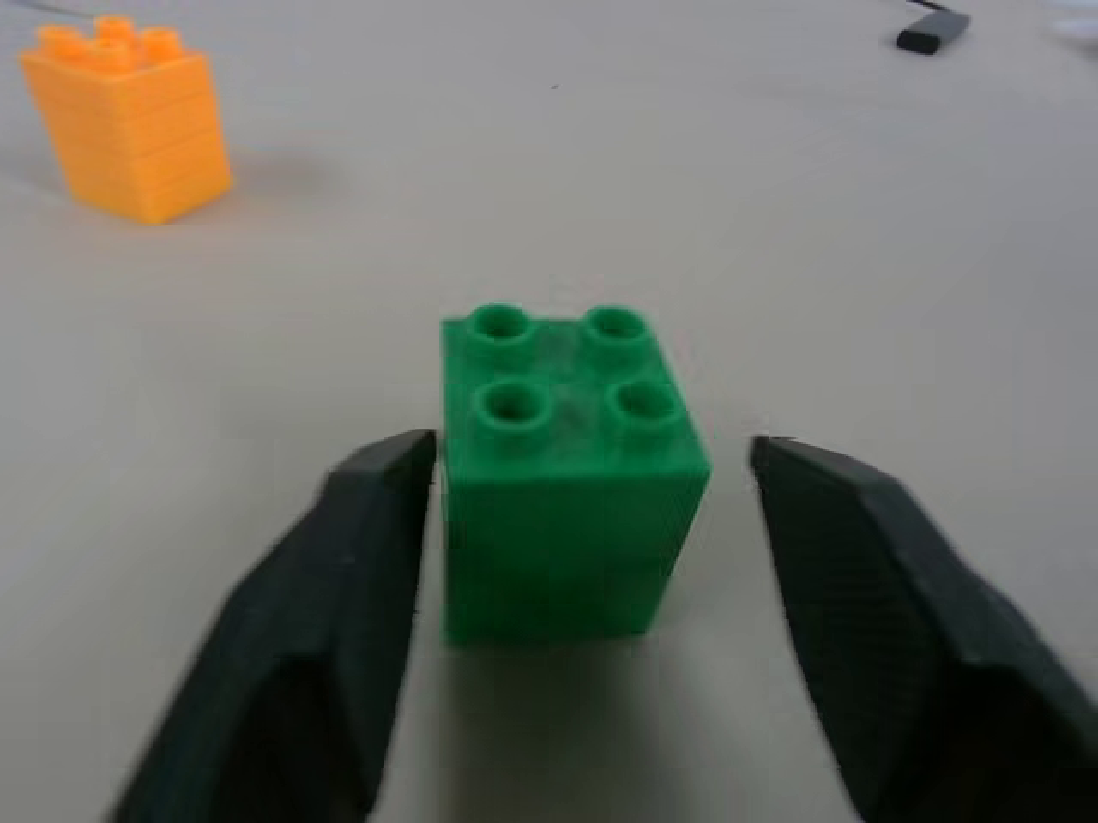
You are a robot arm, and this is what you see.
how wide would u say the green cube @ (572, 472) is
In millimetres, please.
Around 33 mm, I'd say.

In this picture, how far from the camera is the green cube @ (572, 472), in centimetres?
Depth: 8.2 cm.

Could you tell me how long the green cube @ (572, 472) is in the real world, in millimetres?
50 mm.

